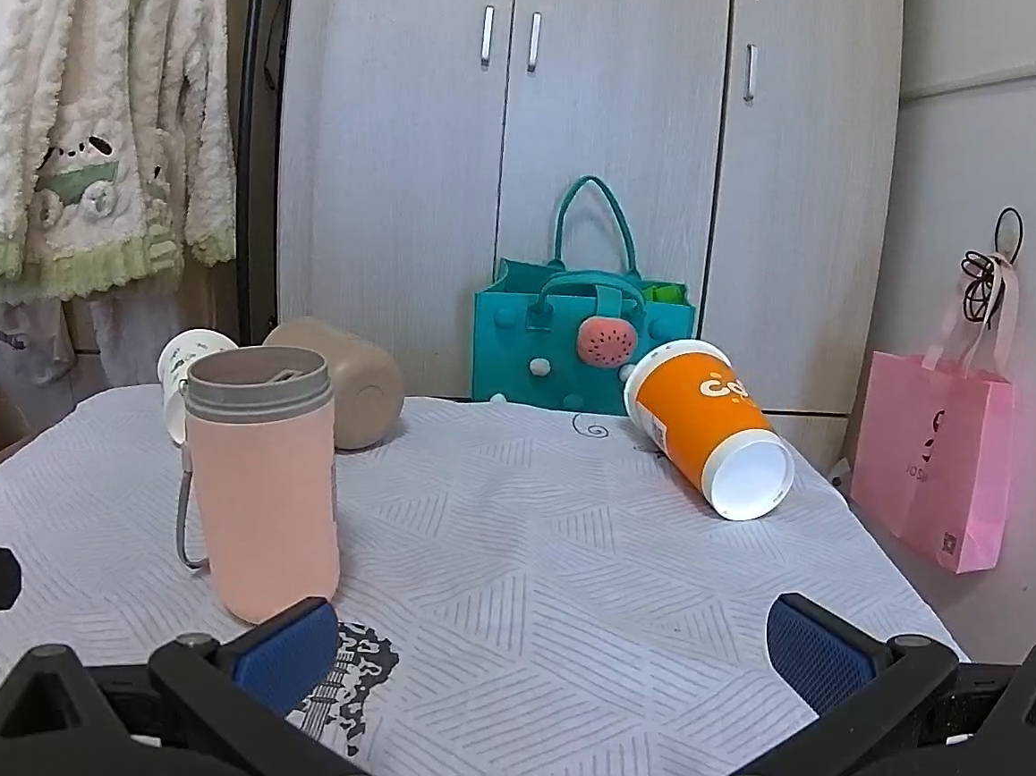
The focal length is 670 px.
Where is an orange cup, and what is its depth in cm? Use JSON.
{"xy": [709, 427], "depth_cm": 41.8}
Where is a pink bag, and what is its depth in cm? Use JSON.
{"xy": [933, 459], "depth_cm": 84.8}
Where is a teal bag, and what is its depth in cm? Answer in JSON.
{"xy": [580, 342], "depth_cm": 86.3}
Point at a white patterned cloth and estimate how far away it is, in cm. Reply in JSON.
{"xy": [562, 548], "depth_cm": 36.4}
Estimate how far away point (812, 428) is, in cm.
122.6
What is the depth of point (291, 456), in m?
0.240
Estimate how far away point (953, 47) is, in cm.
83.5
